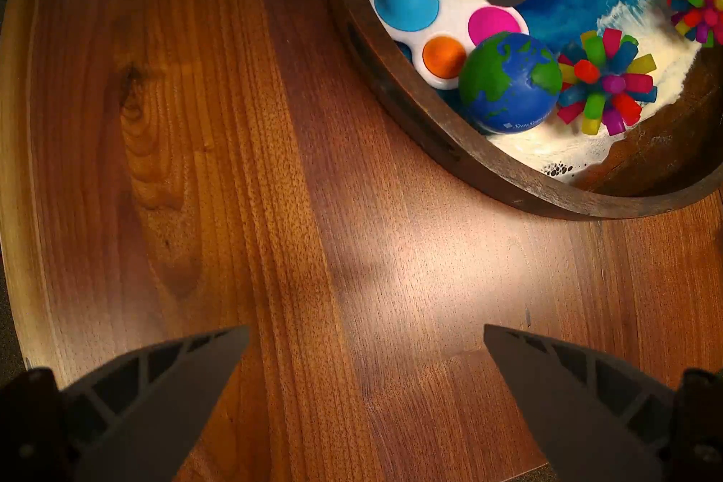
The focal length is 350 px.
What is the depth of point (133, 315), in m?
0.24
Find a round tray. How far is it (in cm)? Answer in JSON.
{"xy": [681, 154], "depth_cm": 26.7}
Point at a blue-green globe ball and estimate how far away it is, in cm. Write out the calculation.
Pixel: (508, 77)
Edge pixels: (486, 130), (533, 37)
Apparent size = √((533 − 486)² + (130 − 37)²) = 104 px
Actual size ≈ 6.1 cm
Depth = focal length × actual size ÷ apparent size = 350 × 6.1 ÷ 104 = 20.5 cm
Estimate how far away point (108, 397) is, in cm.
6.5
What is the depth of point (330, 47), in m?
0.26
